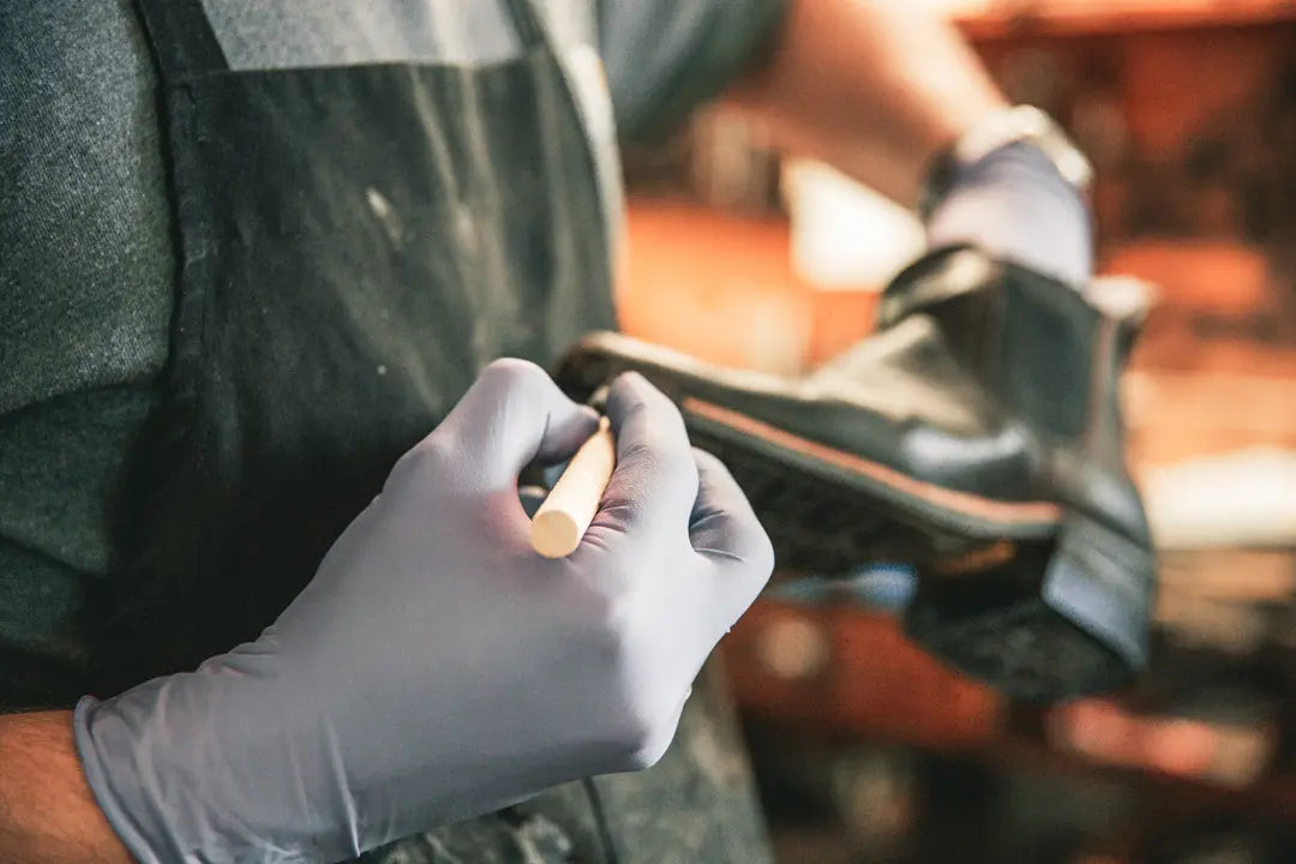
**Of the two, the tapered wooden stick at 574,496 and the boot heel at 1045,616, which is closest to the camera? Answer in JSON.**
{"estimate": "tapered wooden stick"}

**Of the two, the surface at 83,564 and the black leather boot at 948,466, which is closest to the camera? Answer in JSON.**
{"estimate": "surface at 83,564"}

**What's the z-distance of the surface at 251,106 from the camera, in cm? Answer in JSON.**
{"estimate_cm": 53.7}

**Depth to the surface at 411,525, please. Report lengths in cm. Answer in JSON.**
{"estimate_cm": 52.5}

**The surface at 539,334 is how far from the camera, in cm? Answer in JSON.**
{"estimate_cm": 62.9}

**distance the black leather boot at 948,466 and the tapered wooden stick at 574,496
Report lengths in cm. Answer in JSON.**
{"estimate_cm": 17.9}

